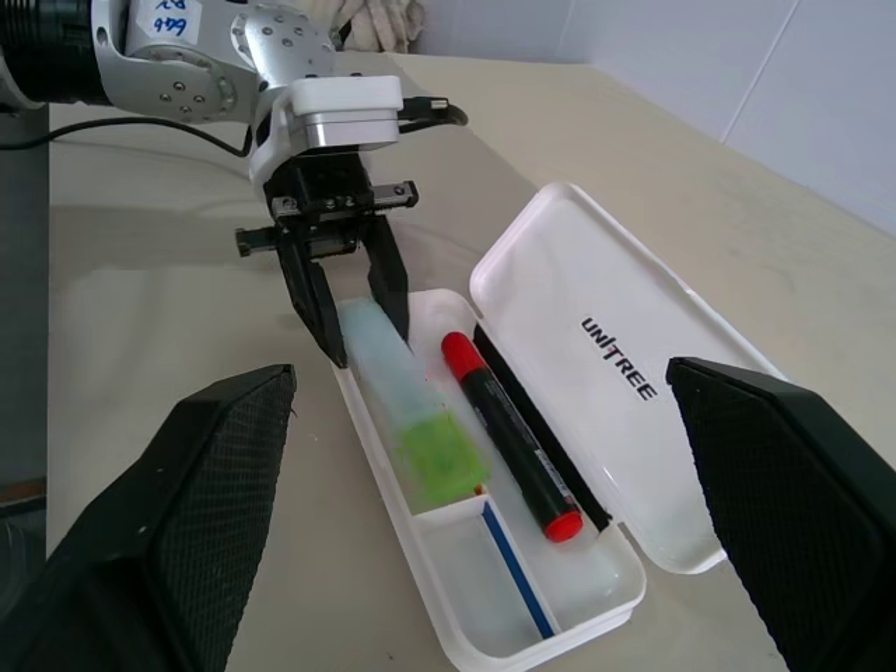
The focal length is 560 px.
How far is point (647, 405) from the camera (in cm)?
26.1
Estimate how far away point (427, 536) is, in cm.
24.0
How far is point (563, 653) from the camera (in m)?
0.205
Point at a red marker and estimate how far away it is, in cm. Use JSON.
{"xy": [546, 493], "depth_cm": 24.6}
